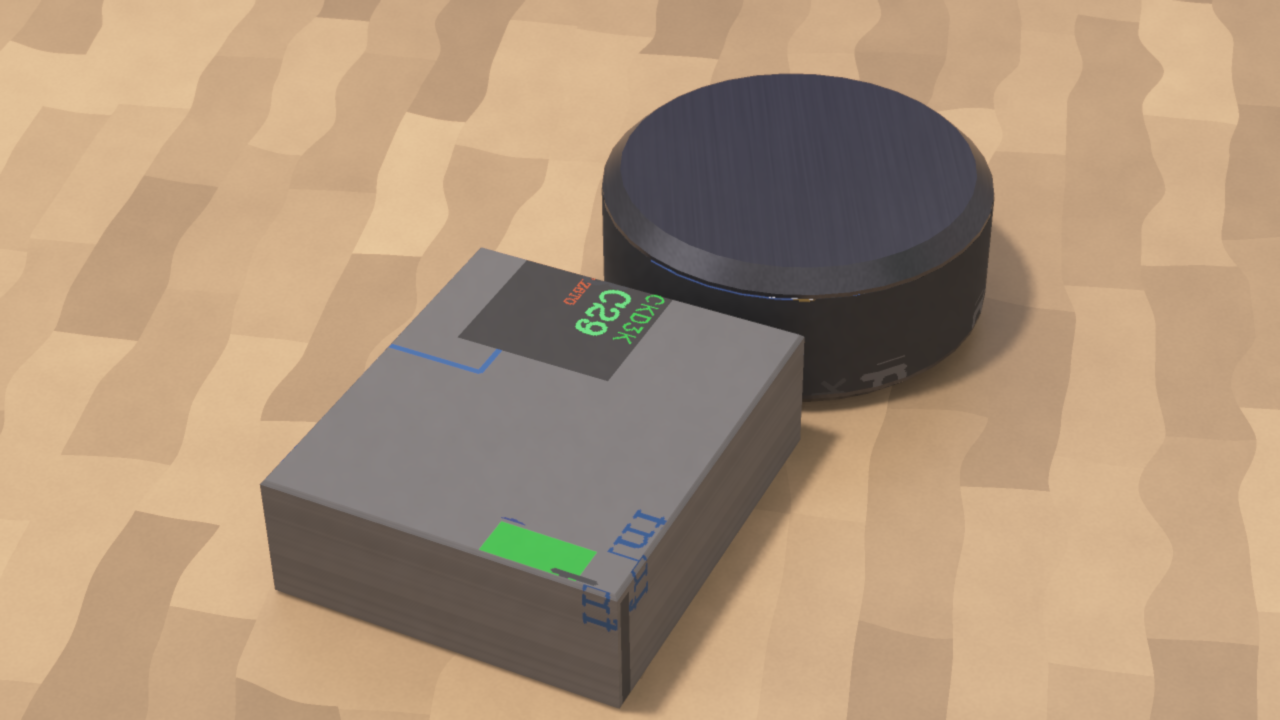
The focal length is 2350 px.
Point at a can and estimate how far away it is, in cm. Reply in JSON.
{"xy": [808, 221], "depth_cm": 49.2}
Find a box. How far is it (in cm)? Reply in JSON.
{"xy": [538, 472], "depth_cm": 43.9}
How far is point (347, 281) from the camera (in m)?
0.537
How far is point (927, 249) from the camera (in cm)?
48.5
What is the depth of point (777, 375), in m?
0.463
